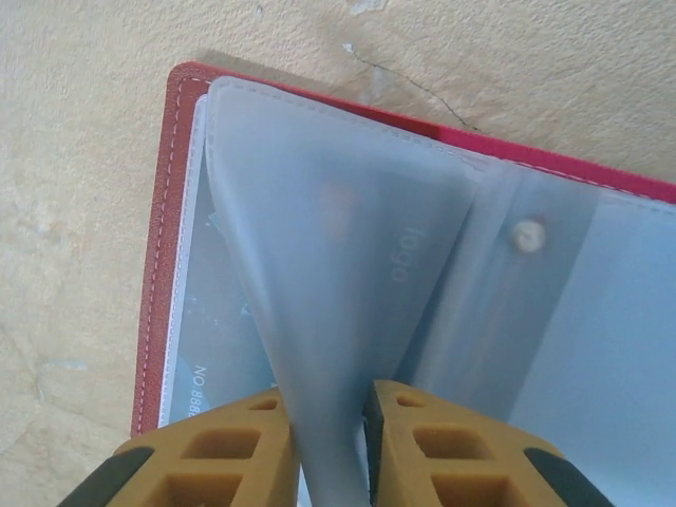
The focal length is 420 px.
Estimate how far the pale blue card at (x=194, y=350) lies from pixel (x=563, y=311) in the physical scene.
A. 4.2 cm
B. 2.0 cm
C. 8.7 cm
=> C
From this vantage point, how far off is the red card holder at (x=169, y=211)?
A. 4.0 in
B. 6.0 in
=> A
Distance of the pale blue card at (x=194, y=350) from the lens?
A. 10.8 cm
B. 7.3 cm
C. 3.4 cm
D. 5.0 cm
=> A
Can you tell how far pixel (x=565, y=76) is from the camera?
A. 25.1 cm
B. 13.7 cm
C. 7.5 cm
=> C
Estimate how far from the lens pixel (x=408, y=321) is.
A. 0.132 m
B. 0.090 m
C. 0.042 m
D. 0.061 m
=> B
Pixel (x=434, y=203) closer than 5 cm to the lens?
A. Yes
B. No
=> B
